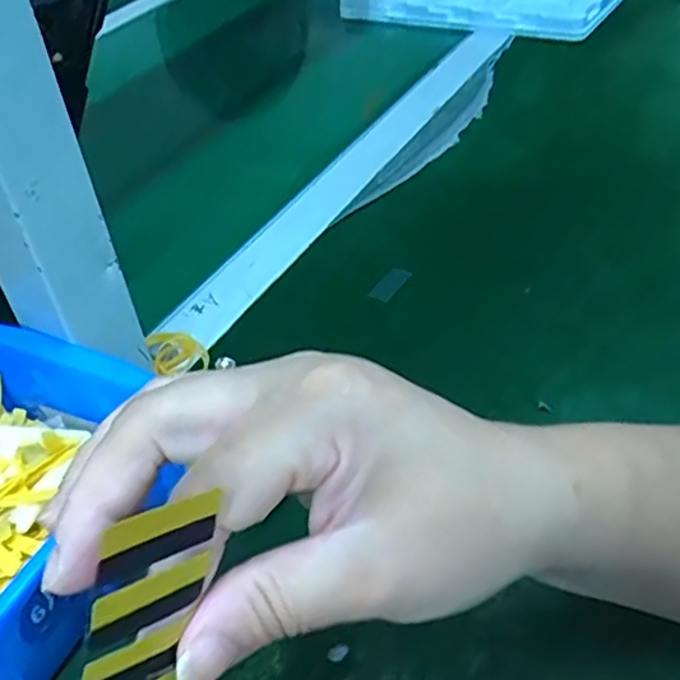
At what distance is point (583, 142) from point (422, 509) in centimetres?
53.3

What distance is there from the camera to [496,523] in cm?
16.9

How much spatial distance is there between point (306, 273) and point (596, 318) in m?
0.180

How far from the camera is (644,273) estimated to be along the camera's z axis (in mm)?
454

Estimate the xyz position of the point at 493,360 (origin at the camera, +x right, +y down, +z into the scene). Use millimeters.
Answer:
(89, 12, 419)

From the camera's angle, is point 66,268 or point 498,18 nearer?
point 66,268

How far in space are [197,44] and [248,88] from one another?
7.22 inches

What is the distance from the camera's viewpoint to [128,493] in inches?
6.60

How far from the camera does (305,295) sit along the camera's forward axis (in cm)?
45.4

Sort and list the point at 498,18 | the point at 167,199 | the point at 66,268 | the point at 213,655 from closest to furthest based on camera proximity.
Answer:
1. the point at 213,655
2. the point at 66,268
3. the point at 498,18
4. the point at 167,199

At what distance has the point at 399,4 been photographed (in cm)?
81.0

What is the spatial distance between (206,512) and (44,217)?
19.7 centimetres

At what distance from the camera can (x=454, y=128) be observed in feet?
2.037

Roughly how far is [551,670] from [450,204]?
356 millimetres

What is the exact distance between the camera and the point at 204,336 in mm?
431

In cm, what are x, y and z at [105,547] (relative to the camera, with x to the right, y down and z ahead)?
(-4.4, 3.9, 13.0)

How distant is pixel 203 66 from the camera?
1.625 m

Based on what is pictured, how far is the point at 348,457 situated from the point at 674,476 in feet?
0.361

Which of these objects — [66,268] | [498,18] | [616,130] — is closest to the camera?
[66,268]

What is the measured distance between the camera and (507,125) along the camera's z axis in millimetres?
604

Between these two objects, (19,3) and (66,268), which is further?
(66,268)

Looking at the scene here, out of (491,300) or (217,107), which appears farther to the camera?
(217,107)

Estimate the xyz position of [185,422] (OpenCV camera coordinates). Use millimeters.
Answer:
(-37, 20, 172)
